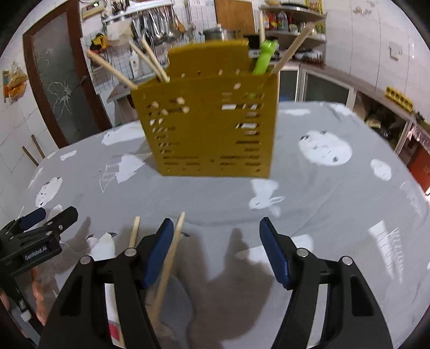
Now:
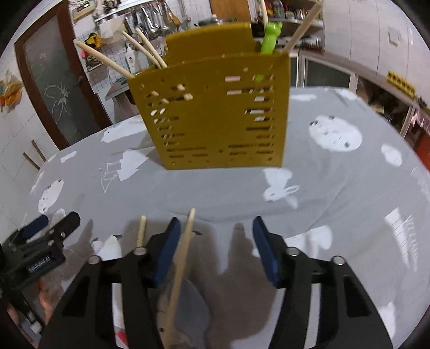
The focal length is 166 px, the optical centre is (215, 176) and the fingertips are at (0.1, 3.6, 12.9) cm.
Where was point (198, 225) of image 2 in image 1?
[187, 227]
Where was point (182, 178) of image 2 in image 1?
[175, 184]
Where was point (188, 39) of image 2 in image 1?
[189, 53]
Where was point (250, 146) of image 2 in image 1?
[239, 158]
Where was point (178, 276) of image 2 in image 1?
[165, 274]
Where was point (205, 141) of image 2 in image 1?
[199, 151]
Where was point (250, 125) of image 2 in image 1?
[241, 139]
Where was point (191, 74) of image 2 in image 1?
[189, 88]
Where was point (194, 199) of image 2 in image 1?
[185, 204]
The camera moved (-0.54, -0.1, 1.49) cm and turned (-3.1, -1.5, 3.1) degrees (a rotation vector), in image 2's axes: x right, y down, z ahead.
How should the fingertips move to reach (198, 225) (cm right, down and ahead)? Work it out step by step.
Same point in image 1: (187, 227)
Lens distortion: small
With the camera's turn undone = (187, 227) rotated by (3.1, 1.5, -3.1) degrees = (194, 218)
Parallax in y = 218 - 225 = -7 px, too small to triangulate
Estimated depth ≈ 15.7 cm
Right of the camera ≈ -1.7 cm
Down from the camera ≈ 4.8 cm
From the fingertips = (right, down, depth) - fingertips = (-1.7, 4.8, 15.7) - (0.1, 3.6, 12.9) = (-1.8, 1.2, 2.8) cm
Between the fingers? no
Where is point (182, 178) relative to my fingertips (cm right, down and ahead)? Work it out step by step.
Same point in image 1: (175, 184)
Lens distortion: small
With the camera's turn undone = (175, 184) rotated by (3.1, 1.5, -3.1) degrees = (180, 177)
Parallax in x = 180 - 182 = -2 px, too small to triangulate
Estimated depth ≈ 20.3 cm
Right of the camera ≈ -4.2 cm
Down from the camera ≈ 0.3 cm
From the fingertips = (right, down, depth) - fingertips = (-4.2, 0.3, 20.3) - (0.1, 3.6, 12.9) = (-4.3, -3.3, 7.4) cm
Between the fingers? no
